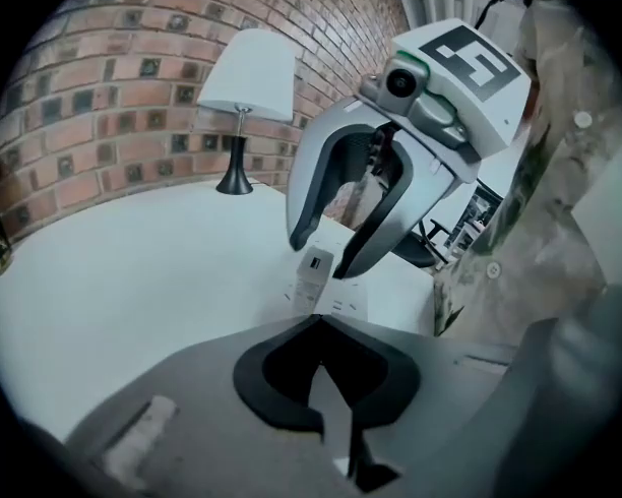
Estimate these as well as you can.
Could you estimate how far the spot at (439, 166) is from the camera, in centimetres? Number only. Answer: 9.0
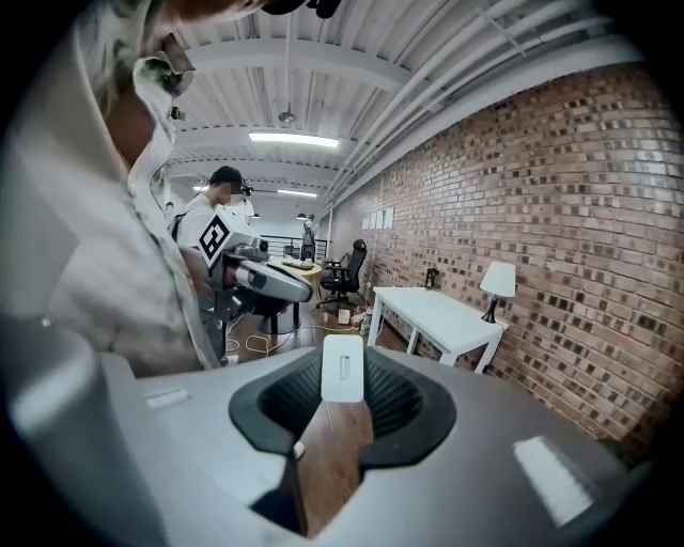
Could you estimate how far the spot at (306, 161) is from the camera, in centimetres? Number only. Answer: 352.5
